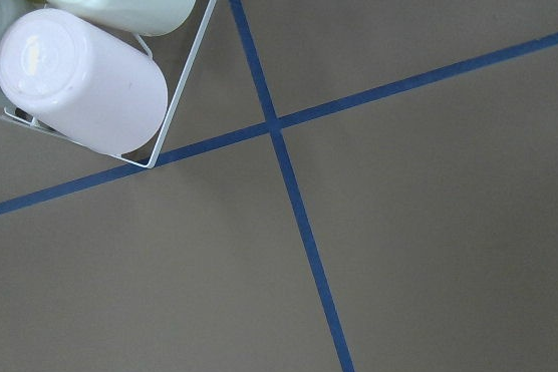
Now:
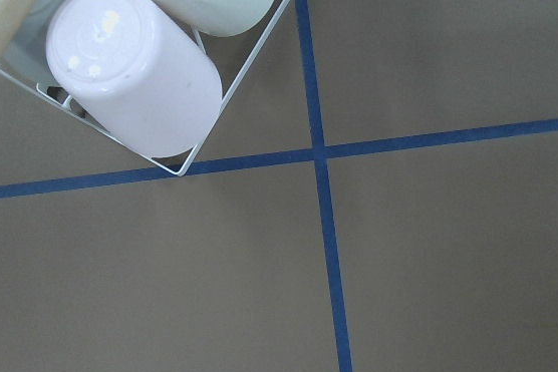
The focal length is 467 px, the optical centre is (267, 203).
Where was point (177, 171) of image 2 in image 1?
[146, 164]
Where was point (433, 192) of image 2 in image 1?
[381, 142]
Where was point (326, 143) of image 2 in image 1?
[278, 115]
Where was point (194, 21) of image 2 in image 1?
[129, 28]
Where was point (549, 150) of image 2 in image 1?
[482, 85]
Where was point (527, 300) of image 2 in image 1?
[483, 225]
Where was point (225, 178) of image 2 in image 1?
[191, 164]
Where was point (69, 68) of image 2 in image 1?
[20, 90]
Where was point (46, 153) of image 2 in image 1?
[26, 170]
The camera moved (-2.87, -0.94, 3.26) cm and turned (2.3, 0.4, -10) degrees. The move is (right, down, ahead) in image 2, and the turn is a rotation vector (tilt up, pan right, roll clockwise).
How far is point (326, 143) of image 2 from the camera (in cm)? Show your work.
Match in image 1: (278, 115)
Lens distortion: small
Without the rotation = (278, 115) rotated by (-2.3, -0.4, 10) degrees = (288, 137)
Shift in x = 288 - 326 = -38 px
Pixels from centre = 288 - 267 = 21 px
Depth = (focal length × move right - pixels from centre × move ahead) / shift = (467 × (-2.87) - 21 × 3.26) / (-38) = (-1340.29 - 68.46) / (-38) = -1408.75 / (-38) = 37.1 cm
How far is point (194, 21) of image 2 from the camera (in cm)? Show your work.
Match in image 1: (129, 28)
Lens distortion: small
Without the rotation = (129, 28) rotated by (-2.3, -0.4, 10) degrees = (158, 28)
Shift in x = 158 - 194 = -36 px
Pixels from centre = 158 - 267 = -109 px
Depth = (focal length × move right - pixels from centre × move ahead) / shift = (467 × (-2.87) - (-109) × 3.26) / (-36) = (-1340.29 - (-355.34)) / (-36) = -984.95 / (-36) = 27.4 cm
